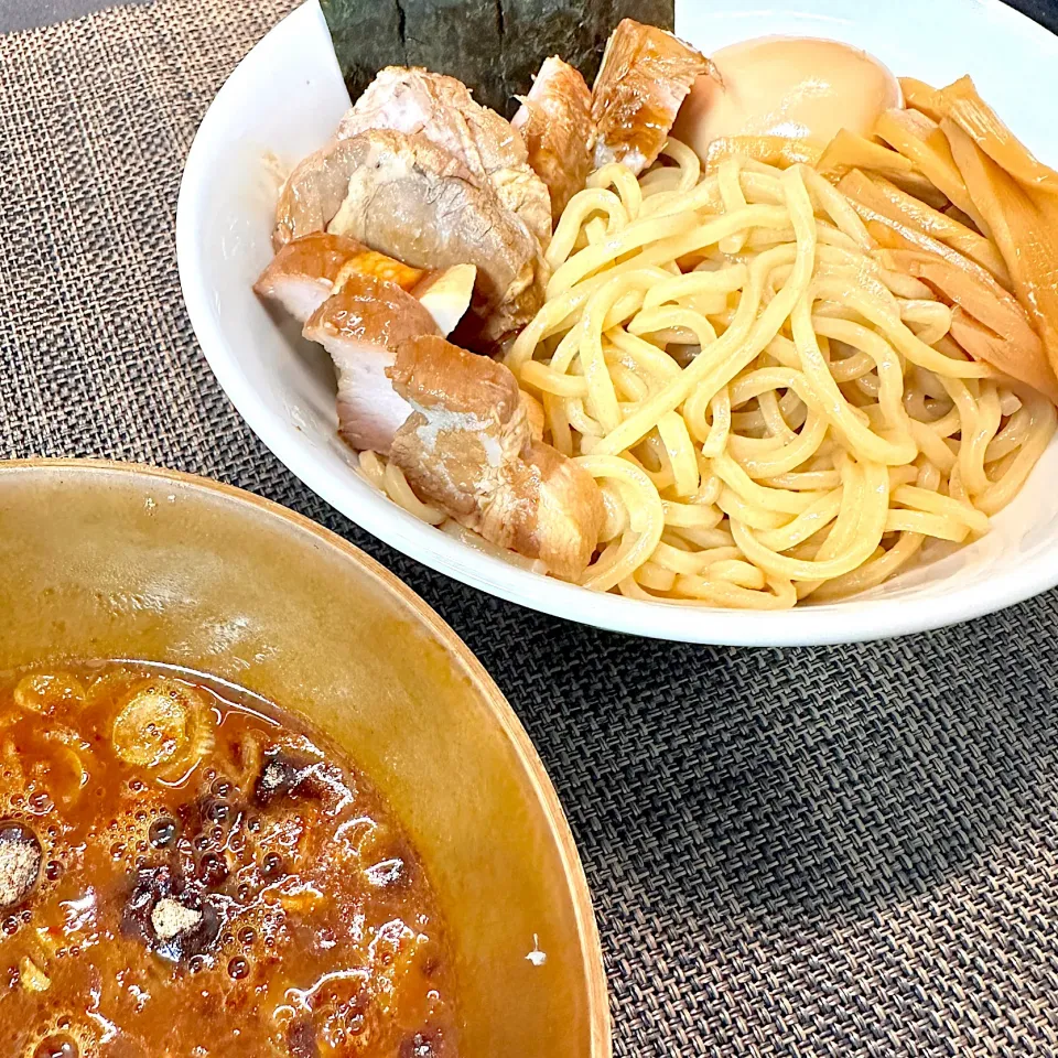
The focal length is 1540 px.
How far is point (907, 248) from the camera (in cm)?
35.0
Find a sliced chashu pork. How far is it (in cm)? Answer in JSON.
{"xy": [417, 217], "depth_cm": 33.9}
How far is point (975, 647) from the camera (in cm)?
34.5
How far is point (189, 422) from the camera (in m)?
0.370
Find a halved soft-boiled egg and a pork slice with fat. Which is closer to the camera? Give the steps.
Halved soft-boiled egg: pixel (787, 92), depth ≈ 36.5 cm
Pork slice with fat: pixel (489, 457), depth ≈ 31.9 cm
Depths: 31.9 < 36.5
Closer to the camera: pork slice with fat
